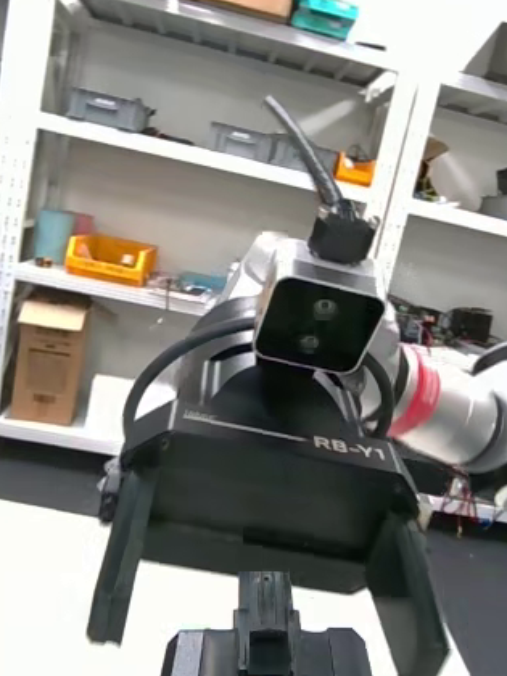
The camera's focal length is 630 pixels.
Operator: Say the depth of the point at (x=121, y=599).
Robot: About 8.2in.
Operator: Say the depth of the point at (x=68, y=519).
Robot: About 37.4in.
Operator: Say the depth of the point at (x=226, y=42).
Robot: About 94.5in.
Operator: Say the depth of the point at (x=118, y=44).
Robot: About 100.1in.
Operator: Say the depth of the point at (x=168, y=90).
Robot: About 102.2in.
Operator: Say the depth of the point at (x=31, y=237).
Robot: About 101.2in.
